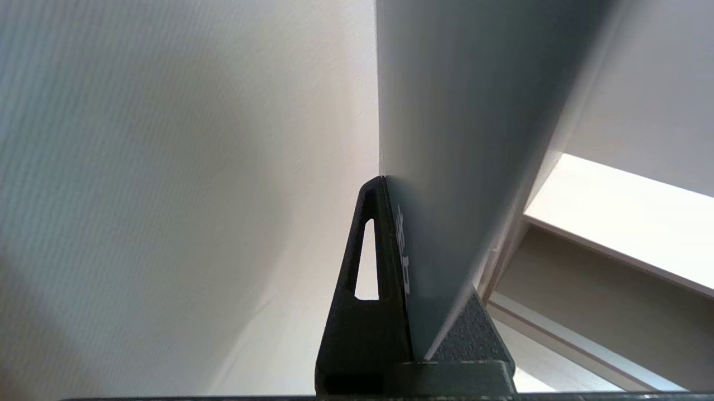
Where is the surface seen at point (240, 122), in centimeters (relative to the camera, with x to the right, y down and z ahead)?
(-3.7, -2.7, 11.5)

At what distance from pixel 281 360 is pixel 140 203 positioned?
5.47 inches

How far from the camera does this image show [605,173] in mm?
1103

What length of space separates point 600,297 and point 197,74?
1370 millimetres

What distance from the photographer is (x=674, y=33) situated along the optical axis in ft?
2.925

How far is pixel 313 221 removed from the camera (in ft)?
0.576

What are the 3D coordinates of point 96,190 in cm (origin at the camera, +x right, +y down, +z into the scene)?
(-6.3, -0.4, 8.7)

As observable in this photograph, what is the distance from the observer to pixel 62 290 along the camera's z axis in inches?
3.49

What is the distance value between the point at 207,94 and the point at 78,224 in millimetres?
47

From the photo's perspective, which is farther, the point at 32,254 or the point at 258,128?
the point at 258,128

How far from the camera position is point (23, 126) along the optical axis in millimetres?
71

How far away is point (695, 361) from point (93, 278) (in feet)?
4.666

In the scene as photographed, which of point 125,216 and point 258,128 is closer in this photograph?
point 125,216

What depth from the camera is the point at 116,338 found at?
10.7cm

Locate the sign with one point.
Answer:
(446, 167)

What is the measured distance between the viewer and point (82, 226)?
0.087m

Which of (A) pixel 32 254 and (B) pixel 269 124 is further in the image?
(B) pixel 269 124

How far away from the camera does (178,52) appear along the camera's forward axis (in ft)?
0.297
